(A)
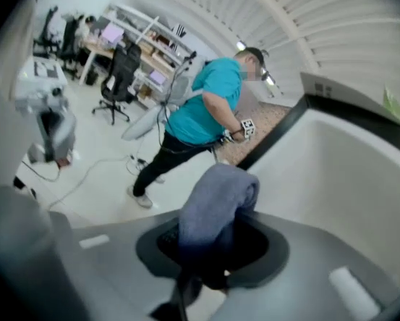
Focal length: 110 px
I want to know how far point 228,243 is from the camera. Point 228,243 sits 0.09 m from the camera.
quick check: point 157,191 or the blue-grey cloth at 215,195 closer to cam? Comparing how far point 157,191 and the blue-grey cloth at 215,195 are from the camera, the nearer is the blue-grey cloth at 215,195.
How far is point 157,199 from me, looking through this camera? Judging by eye, point 157,199 is 1.27 m from the camera.
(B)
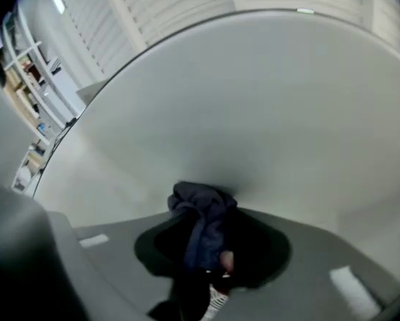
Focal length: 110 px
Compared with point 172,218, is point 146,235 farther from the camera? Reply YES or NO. NO
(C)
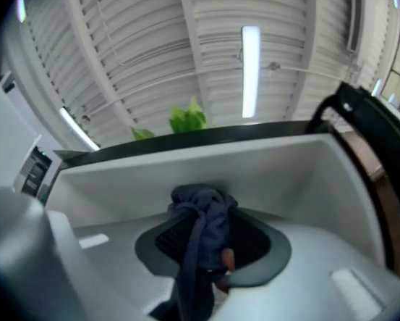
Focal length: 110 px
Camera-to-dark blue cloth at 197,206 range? The z-distance from the camera to the dark blue cloth at 197,206 is 0.10 m.
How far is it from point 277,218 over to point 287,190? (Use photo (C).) Point 287,190 lies at a distance from point 277,218 of about 0.07 m.
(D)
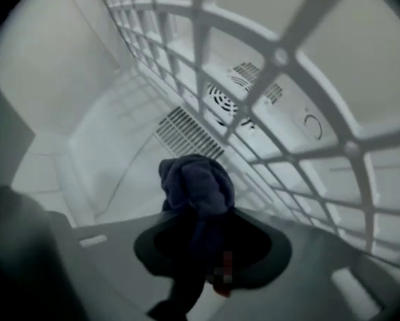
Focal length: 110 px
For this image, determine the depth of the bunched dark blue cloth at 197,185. The camera sees the bunched dark blue cloth at 197,185 at a depth of 0.10 m.
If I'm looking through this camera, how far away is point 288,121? Point 288,121 appears at a camera distance of 0.11 m.
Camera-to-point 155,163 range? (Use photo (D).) Along the camera's viewing axis, point 155,163 is 0.13 m out.
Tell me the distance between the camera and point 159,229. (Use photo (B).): Point 159,229 sits 0.06 m from the camera.
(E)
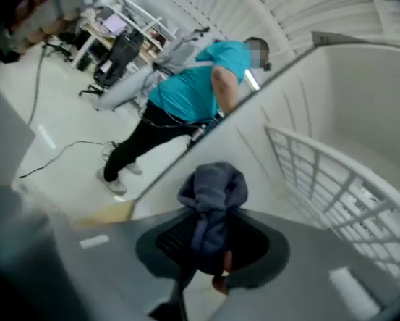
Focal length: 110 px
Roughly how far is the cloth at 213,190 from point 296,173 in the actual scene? The distance separating the cloth at 213,190 and point 296,173 is roughly 0.15 m.
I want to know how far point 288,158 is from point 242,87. The estimated distance from point 242,87 to point 288,158 is 3.86 m.
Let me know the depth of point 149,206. Relative to the camera, point 149,206 sits at a depth of 0.15 m.
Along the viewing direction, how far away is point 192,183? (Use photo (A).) The camera's distance to point 192,183 comes out to 1.93 m.
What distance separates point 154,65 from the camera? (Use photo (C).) The estimated depth of point 154,65 from the camera is 1.21 m.
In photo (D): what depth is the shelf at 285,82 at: Judging by eye, the shelf at 285,82 is 0.11 m from the camera.
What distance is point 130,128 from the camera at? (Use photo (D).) Point 130,128 appears at a camera distance of 0.13 m.
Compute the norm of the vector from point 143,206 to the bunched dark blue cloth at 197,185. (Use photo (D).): Between point 143,206 and the bunched dark blue cloth at 197,185, the distance is 0.08 m.
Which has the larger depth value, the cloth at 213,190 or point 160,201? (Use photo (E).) As for the cloth at 213,190 and point 160,201, the farther away is point 160,201.
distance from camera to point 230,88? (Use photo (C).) The distance between the lens and point 230,88 is 1.50 m.
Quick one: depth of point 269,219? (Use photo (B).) Point 269,219 is at a depth of 0.06 m.
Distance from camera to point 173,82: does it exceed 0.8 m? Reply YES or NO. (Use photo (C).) YES
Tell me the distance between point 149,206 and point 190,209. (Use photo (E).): A straight line from point 149,206 to point 190,209 would be 0.09 m long.
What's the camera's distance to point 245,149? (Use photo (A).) Measured from the camera, point 245,149 is 2.63 m away.
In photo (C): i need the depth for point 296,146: The camera sees point 296,146 at a depth of 0.07 m.
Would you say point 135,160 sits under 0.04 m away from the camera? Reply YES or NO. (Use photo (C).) NO
